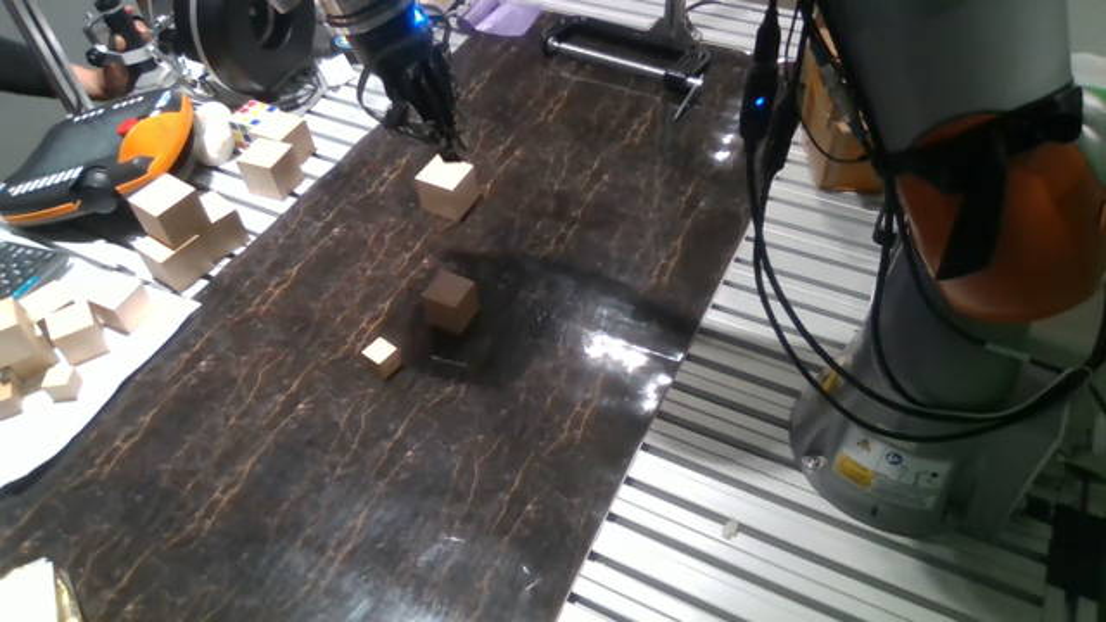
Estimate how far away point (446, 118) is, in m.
0.818
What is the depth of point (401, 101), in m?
0.752
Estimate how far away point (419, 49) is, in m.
0.727
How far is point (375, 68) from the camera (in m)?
0.731
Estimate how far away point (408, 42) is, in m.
0.717
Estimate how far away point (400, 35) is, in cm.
71.1
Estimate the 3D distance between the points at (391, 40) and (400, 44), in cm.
0.9
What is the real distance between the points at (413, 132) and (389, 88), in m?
0.045
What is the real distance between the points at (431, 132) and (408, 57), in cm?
8.1
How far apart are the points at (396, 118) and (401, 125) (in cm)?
0.8
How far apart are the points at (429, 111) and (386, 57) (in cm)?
7.6
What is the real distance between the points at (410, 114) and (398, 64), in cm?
4.8
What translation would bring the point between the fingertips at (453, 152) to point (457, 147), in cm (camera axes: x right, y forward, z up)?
0.4, -0.1, 0.5
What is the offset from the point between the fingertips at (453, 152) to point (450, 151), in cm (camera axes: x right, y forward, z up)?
-0.1, -1.9, -0.2
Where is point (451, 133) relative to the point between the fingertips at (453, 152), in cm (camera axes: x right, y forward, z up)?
0.0, -1.5, 1.7
